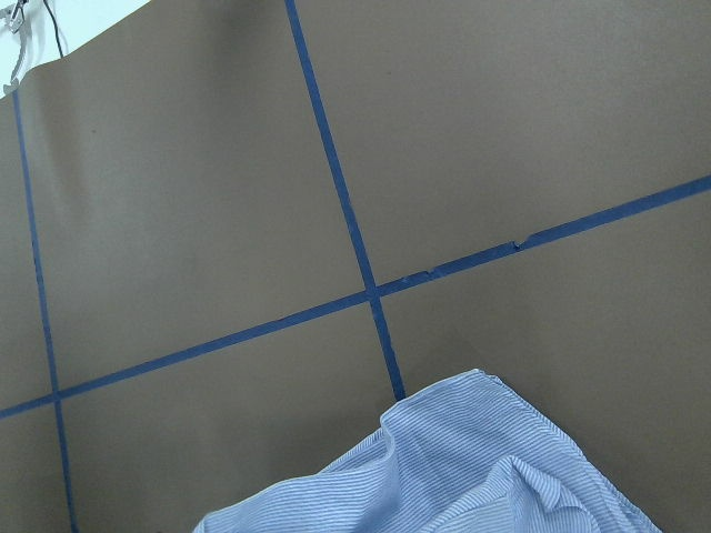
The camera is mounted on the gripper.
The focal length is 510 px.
### As seen in the photo, which lies farther from the camera: the surface at (316, 358) or the surface at (97, 475)?
(A) the surface at (316, 358) (B) the surface at (97, 475)
(B)

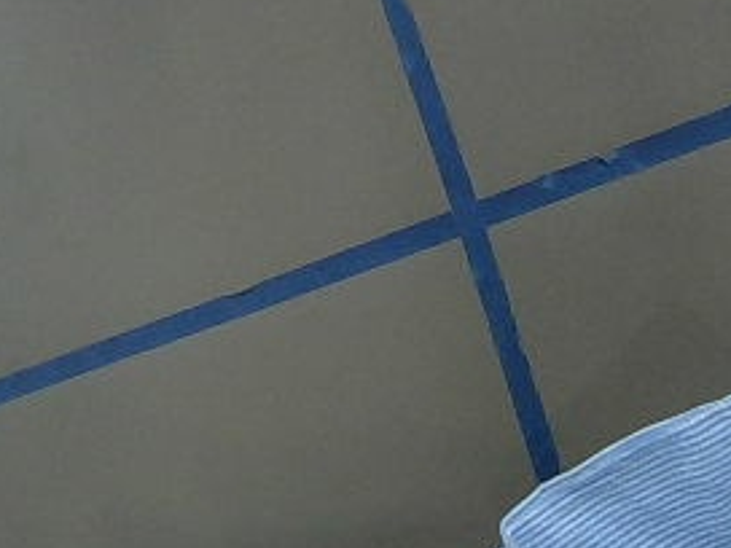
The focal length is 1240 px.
### As seen in the photo, which lies farther from the camera: the surface at (681, 237) or the surface at (232, 138)?
(A) the surface at (681, 237) (B) the surface at (232, 138)
(B)

